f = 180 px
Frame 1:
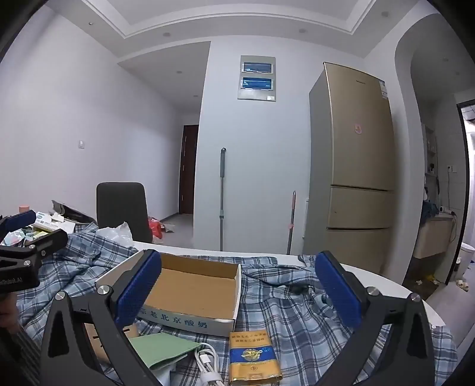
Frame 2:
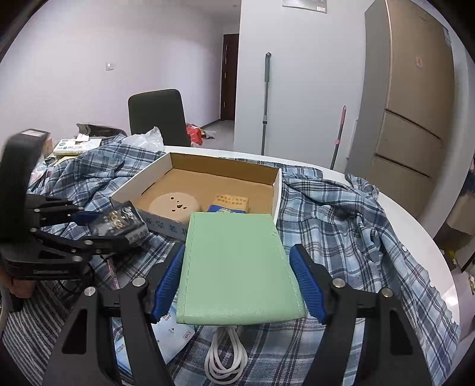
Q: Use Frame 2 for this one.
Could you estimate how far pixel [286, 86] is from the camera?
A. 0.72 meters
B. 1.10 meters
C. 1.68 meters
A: B
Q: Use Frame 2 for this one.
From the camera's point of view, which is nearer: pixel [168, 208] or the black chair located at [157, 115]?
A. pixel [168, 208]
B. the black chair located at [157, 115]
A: A
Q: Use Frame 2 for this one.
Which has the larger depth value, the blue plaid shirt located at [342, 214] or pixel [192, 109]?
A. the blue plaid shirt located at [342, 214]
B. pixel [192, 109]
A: B
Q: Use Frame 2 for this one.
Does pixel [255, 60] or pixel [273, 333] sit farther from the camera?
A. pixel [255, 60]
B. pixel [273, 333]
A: A
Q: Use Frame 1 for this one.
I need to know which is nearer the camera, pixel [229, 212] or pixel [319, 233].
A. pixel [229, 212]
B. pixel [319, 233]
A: B
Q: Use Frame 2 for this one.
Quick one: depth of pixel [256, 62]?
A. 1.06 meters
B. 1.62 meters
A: A
